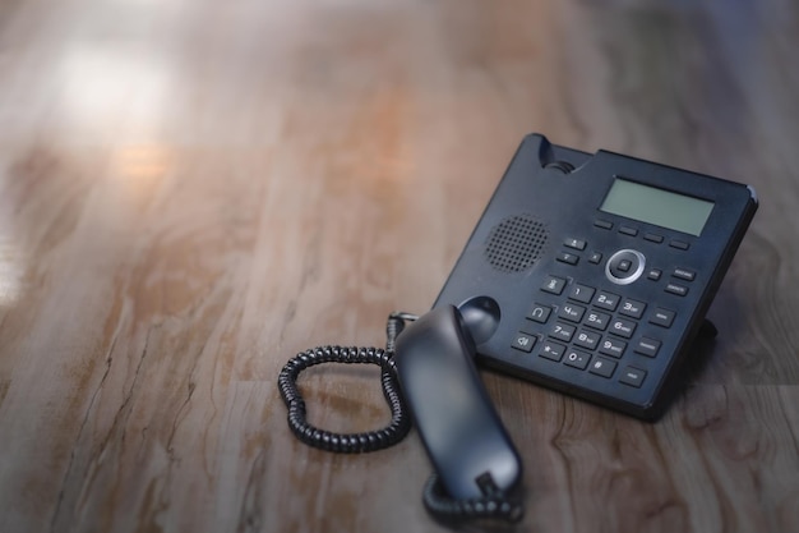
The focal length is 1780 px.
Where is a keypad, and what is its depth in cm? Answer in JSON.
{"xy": [600, 316], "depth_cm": 148.0}
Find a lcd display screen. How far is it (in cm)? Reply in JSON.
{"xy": [657, 206], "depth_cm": 152.5}
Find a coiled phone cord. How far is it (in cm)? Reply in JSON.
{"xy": [382, 435], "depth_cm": 143.4}
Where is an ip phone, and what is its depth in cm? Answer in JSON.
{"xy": [550, 311], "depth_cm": 149.9}
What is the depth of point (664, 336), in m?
1.452
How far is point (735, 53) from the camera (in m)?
2.192
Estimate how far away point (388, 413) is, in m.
1.479
